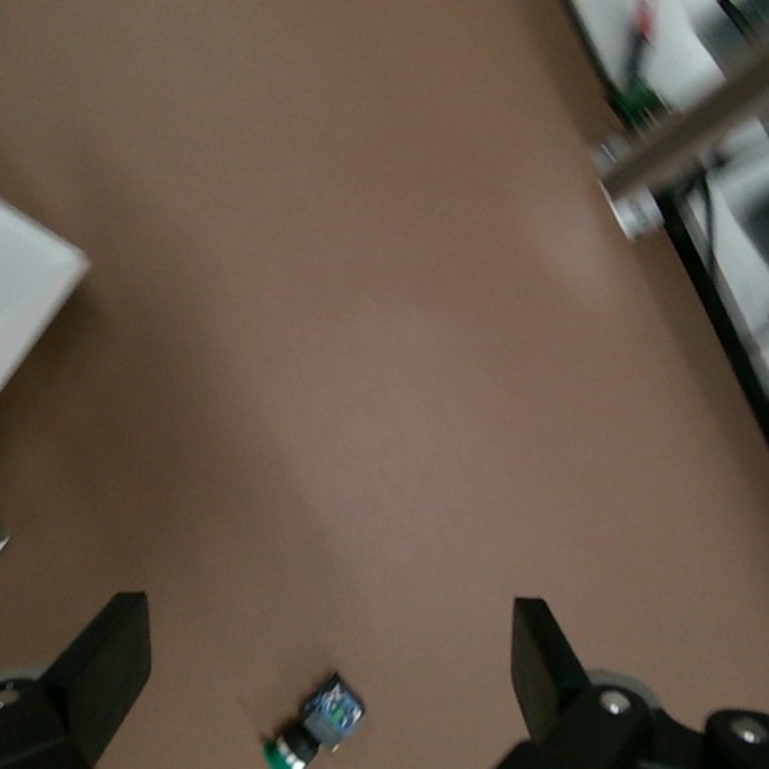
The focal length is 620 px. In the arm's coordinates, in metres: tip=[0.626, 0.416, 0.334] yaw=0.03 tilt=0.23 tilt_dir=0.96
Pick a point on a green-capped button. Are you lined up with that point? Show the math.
Green-capped button: pixel (318, 724)
Going straight down, the gripper lands at: (303, 489)
Error right in the picture ~ 0.008 m
Error up in the picture ~ -0.176 m
Picture right, in the arm's axes = (cos(yaw), sin(yaw)) = (cos(0.03), sin(0.03)) = (1.000, 0.030)
Picture up, in the arm's axes = (-sin(yaw), cos(yaw)) = (-0.030, 1.000)
Move = error right * picture right + error up * picture up = 0.008 * (1.000, 0.030) + (-0.176) * (-0.030, 1.000) = (0.013, -0.176) m
New position = tip + move = (0.626, 0.416) + (0.013, -0.176) = (0.639, 0.240) m
Distance to move = sqrt(0.013**2 + (-0.176)**2) = 0.176 m
Lined up (within 0.02 m)? 0.176 >= 0.02, so no
